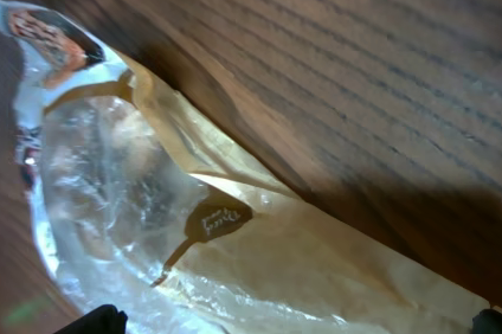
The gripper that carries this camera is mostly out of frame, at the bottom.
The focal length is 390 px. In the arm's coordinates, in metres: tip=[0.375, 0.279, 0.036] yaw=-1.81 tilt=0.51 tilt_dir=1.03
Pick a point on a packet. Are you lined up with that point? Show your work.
Packet: pixel (283, 312)
Going straight down, the gripper lands at: (348, 279)
Offset right in the image ≈ -0.018 m
Offset up in the image ≈ -0.014 m
Image right, in the arm's axes = (cos(yaw), sin(yaw)) = (cos(-1.81), sin(-1.81)) = (-0.237, -0.972)
Image up, in the arm's axes = (-sin(yaw), cos(yaw)) = (0.972, -0.237)
Move = offset right × image right + offset up × image up = -0.018 × (-0.237, -0.972) + (-0.014) × (0.972, -0.237) = (-0.009, 0.021) m
Goal = tip + move = (0.375, 0.279) + (-0.009, 0.021) = (0.366, 0.300) m
Distance to move = √((-0.009)² + 0.021²) = 0.023 m
Lined up (within 0.02 m)? 0.023 ≥ 0.02, so no
